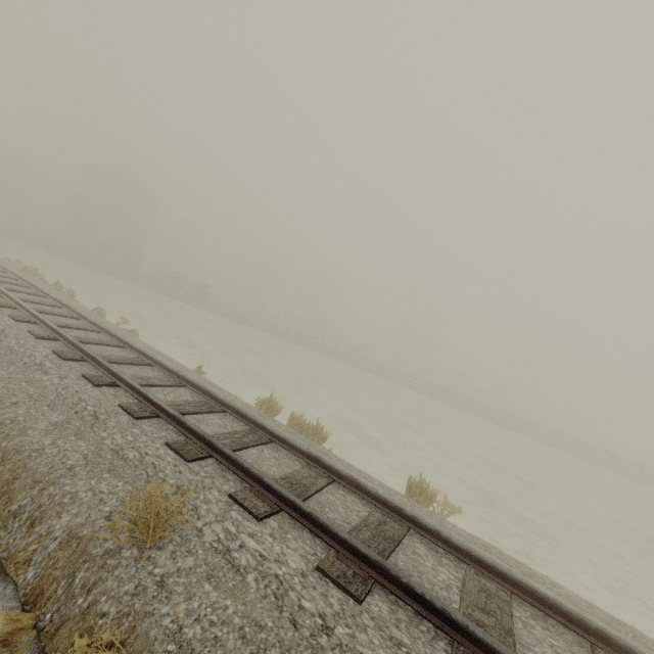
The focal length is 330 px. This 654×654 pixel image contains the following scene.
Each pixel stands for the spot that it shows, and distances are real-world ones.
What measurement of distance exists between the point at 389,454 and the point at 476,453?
7599 millimetres

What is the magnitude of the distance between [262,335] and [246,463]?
3213 cm

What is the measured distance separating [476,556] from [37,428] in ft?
20.8

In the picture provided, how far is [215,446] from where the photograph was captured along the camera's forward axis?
16.4 feet

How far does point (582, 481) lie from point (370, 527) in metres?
21.6

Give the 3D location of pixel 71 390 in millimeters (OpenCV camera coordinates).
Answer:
(-4461, 1113, 5699)

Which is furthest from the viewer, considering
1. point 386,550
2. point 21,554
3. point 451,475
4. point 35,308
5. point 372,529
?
point 451,475

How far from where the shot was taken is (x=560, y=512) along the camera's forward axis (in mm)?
12648

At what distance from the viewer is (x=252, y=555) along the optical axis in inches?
137

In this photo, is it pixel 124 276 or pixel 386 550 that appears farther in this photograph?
pixel 124 276

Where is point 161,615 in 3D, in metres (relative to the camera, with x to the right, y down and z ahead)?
(-1.37, 2.39, 2.71)

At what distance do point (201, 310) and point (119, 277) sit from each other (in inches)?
464

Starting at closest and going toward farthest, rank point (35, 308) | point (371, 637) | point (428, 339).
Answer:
point (371, 637), point (35, 308), point (428, 339)

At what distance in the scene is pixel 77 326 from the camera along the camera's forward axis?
373 inches

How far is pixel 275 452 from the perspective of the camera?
6008mm

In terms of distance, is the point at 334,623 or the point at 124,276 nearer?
the point at 334,623

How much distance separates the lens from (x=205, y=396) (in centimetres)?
736

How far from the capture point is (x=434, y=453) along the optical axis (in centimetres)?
1484

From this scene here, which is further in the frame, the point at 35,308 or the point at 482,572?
the point at 35,308
